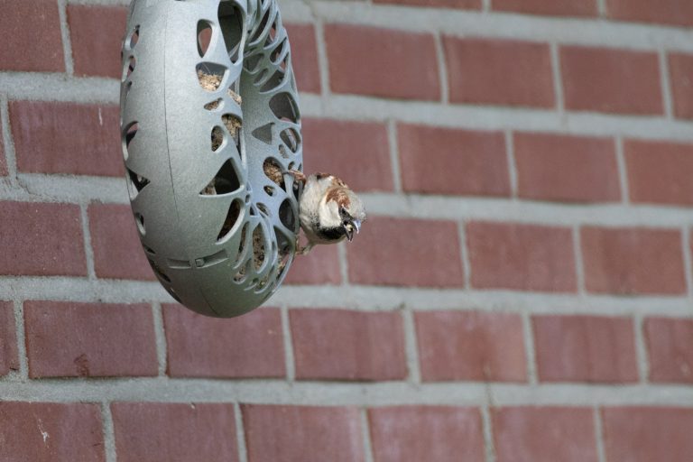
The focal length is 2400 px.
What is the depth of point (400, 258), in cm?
334.4
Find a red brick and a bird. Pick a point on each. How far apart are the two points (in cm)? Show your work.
Red brick: pixel (89, 339), depth ≈ 299.6 cm
Bird: pixel (327, 209), depth ≈ 275.1 cm
Offset across the image ≈ 33.9 cm
Depth offset = 299.6 − 275.1 = 24.5 cm
Distance = √(offset across the image² + depth offset²) = √(33.9² + 24.5²) = 41.8 cm
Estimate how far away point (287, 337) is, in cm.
320.2
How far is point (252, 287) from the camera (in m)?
2.628
